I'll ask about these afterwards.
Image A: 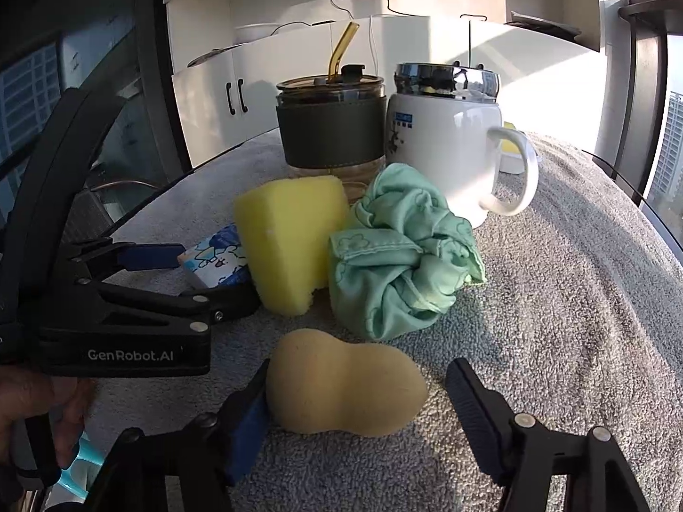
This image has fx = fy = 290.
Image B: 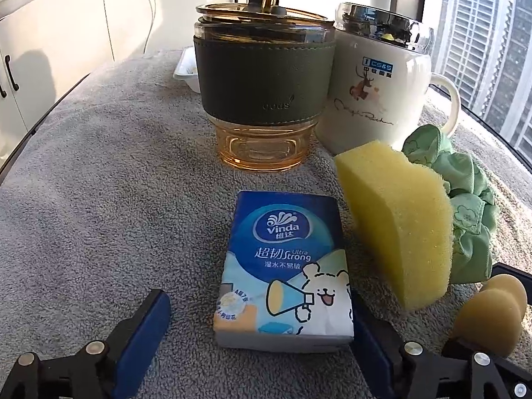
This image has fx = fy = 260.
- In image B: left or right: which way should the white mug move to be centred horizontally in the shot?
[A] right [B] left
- [B]
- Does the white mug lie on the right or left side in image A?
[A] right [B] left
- [A]
